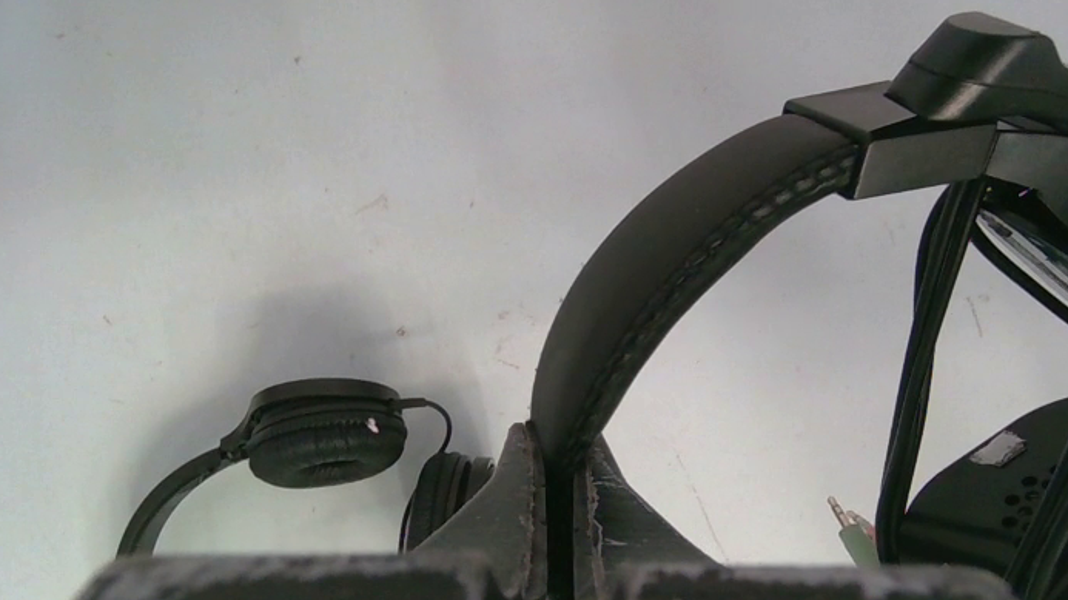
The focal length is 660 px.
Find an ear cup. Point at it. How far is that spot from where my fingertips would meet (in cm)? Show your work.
Where the fingertips would meet: pixel (564, 441), depth ≈ 14.9 cm
Ear cup: pixel (322, 441), depth ≈ 27.2 cm
Ahead = object depth − fingertip depth = 27.2 − 14.9 = 12.3 cm
Right of the fingertips ≈ -10.1 cm
Down from the fingertips ≈ 1.5 cm
Distance = √(ahead² + right² + down²) = √(12.3² + (-10.1)² + 1.5²) = 16.0 cm
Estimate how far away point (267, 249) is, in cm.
34.4
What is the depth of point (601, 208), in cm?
37.1
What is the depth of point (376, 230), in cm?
35.3
